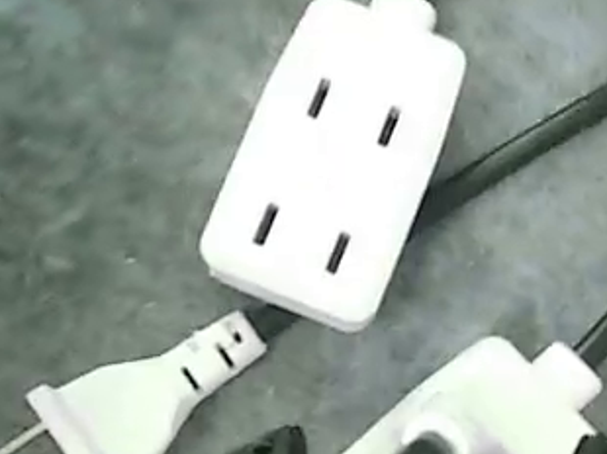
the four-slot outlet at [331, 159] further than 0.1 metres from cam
Yes.
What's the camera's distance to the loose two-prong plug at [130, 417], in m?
0.150 metres.
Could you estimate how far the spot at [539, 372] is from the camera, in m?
0.149 metres.
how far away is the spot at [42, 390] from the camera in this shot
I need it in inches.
5.9 inches.
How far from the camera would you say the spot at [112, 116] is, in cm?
16.4 centimetres.
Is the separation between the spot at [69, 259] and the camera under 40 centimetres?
Yes.
